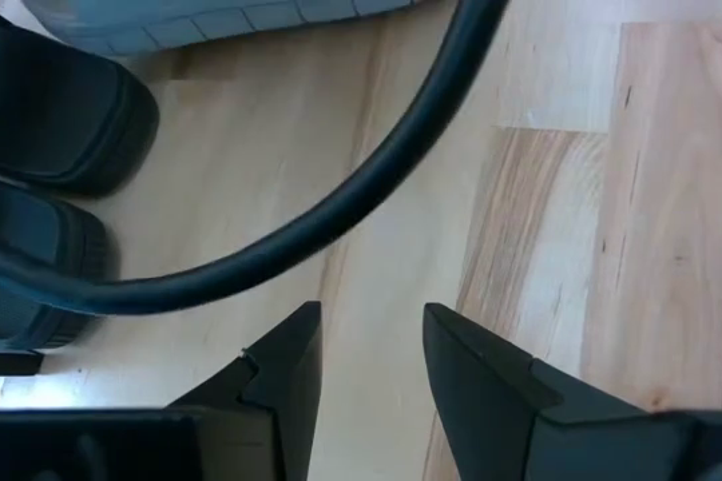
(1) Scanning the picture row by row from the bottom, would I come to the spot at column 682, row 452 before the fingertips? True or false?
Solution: True.
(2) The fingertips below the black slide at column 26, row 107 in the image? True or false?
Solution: True.
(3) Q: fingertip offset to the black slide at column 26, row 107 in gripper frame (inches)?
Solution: The fingertips need to go 7.0 inches to the left, 1.8 inches up and 5.8 inches forward.
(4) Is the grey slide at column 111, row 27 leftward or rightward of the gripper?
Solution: Left, I think.
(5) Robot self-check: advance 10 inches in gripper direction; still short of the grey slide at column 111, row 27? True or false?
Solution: false
